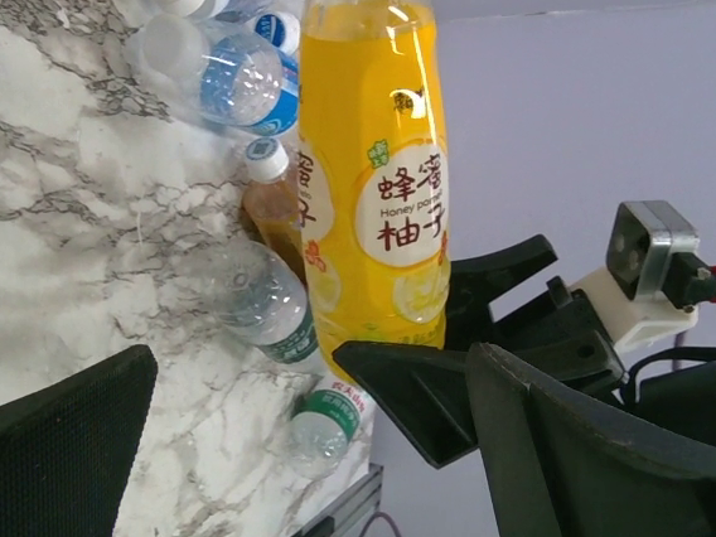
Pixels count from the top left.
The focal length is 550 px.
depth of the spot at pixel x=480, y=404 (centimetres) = 13.9
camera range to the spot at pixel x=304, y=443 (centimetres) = 56.7
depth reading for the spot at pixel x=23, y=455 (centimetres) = 8.3
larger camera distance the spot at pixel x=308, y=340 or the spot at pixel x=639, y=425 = spot at pixel x=308, y=340
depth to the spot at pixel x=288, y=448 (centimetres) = 57.0
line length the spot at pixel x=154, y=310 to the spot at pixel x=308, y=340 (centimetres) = 14.1
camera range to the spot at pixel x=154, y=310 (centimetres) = 35.5
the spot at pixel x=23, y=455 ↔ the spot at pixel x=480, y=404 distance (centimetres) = 10.2
